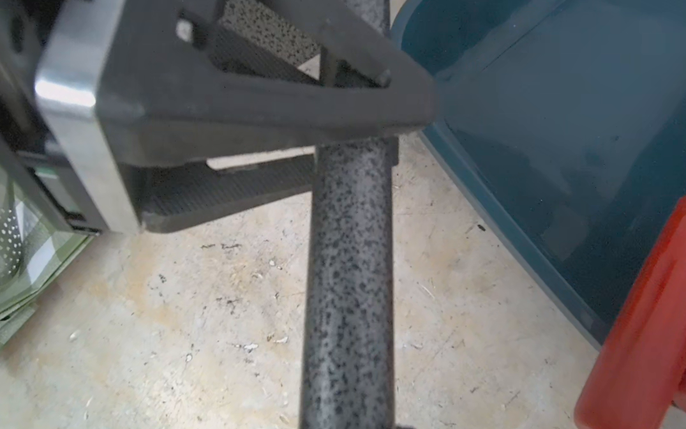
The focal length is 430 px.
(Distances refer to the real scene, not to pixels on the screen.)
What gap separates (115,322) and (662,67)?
0.396 m

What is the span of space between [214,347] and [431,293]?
0.474ft

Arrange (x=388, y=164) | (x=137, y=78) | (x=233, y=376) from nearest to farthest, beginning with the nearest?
(x=137, y=78) < (x=388, y=164) < (x=233, y=376)

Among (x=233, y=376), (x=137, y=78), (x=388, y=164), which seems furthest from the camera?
(x=233, y=376)

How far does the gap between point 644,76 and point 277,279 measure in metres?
0.269

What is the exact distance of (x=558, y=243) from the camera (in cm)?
26.0

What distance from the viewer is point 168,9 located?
0.082 meters

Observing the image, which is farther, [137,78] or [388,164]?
[388,164]

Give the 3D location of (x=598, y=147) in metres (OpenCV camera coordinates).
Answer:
(0.162, -0.039, 0.268)

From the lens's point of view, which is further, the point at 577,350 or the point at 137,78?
the point at 577,350

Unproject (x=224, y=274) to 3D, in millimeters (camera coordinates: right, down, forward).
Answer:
(-80, 38, 295)

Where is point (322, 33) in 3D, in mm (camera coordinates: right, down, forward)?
(-5, -44, 110)

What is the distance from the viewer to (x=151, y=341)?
295mm

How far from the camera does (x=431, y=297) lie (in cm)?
26.9

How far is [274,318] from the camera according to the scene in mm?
284

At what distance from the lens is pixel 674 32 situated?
0.898ft

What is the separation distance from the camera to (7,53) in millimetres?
72

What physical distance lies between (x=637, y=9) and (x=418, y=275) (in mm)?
222

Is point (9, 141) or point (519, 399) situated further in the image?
point (519, 399)

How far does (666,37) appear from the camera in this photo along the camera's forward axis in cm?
27.4

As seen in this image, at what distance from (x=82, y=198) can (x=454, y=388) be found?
8.77 inches

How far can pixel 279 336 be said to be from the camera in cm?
28.1

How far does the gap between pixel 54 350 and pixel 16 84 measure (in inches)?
11.42
